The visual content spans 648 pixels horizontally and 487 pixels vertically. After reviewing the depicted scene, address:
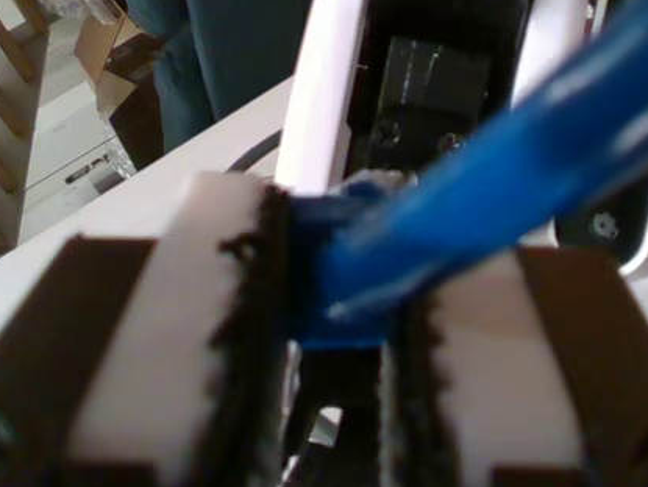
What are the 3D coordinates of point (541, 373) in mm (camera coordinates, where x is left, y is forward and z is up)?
(-17, 74, -10)

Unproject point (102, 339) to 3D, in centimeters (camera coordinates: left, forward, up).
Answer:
(1.8, 7.8, -0.8)

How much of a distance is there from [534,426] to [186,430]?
0.025 metres

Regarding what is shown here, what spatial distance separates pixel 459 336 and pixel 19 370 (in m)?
0.035

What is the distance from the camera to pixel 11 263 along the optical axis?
1467mm

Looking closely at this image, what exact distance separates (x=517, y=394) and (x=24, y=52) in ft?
15.441

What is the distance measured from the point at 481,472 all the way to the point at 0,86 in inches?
188.08

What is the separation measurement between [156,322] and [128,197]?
1.490 meters

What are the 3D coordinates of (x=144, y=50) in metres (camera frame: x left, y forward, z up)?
(0.791, 4.211, 0.851)

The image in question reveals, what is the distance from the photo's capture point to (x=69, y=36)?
14.931ft

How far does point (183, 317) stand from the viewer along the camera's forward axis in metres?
0.081

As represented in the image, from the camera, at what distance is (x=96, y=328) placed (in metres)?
0.079

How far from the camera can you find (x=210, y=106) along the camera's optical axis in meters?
2.858

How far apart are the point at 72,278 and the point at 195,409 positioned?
22 millimetres

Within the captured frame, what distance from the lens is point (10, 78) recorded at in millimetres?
4563

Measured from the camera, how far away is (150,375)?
0.074 meters

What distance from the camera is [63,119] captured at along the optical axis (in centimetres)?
499.8

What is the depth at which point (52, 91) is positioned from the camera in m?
4.811
